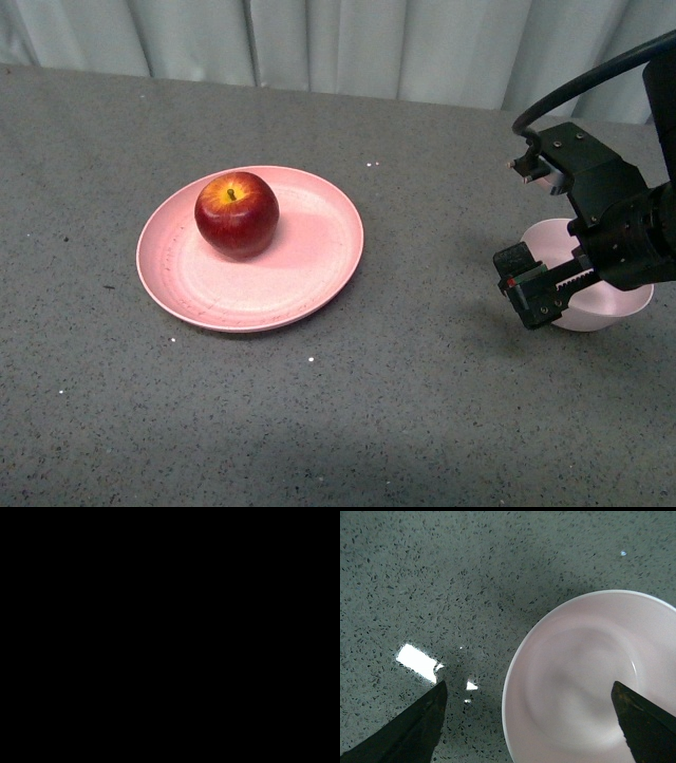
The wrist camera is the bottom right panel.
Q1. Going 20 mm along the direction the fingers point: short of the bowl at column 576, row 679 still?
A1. yes

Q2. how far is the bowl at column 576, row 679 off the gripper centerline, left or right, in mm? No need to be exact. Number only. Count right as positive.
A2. +39

